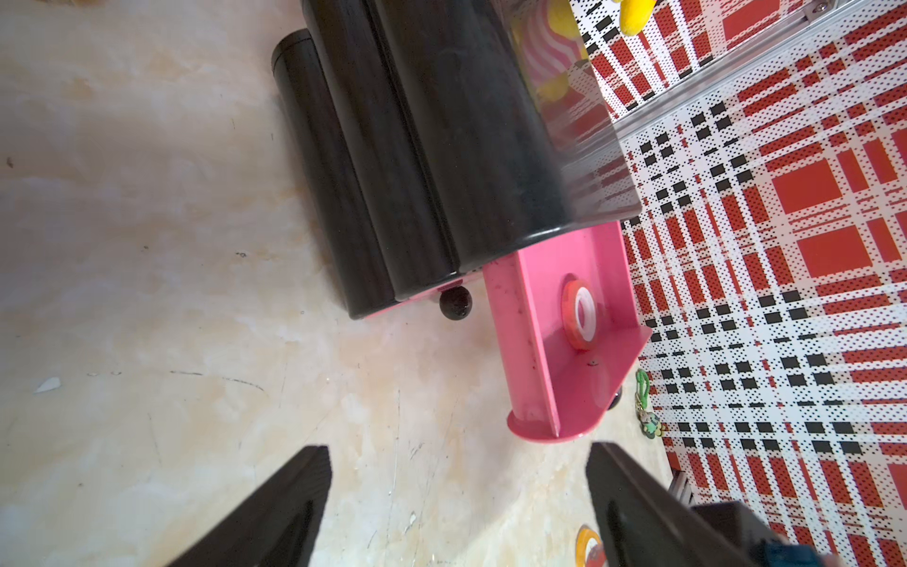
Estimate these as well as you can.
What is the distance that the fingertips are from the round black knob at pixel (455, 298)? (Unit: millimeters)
About 194 millimeters.
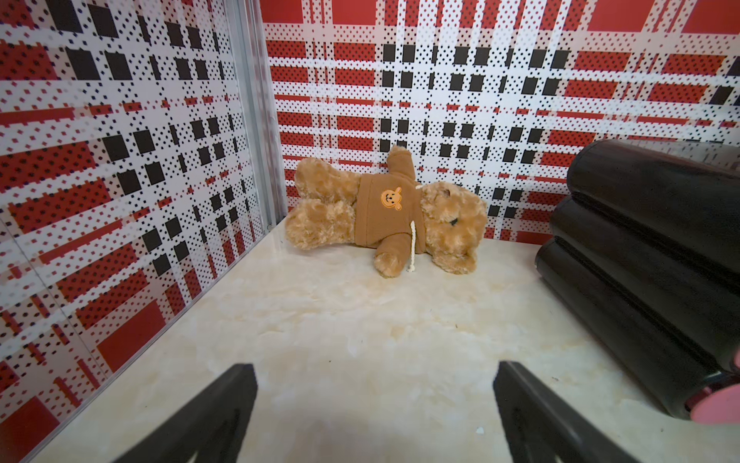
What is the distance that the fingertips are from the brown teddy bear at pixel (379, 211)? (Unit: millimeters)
About 300 millimeters.
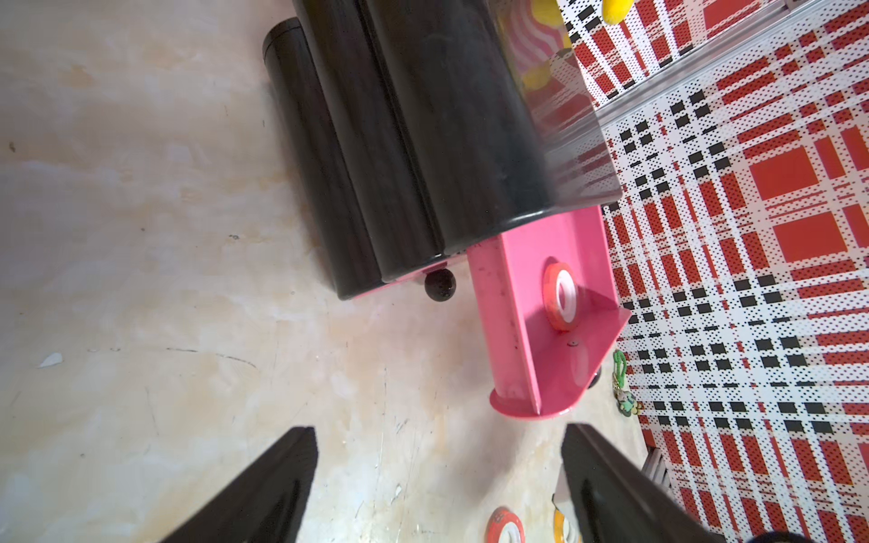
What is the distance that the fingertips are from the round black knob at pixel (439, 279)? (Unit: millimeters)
About 194 millimeters.
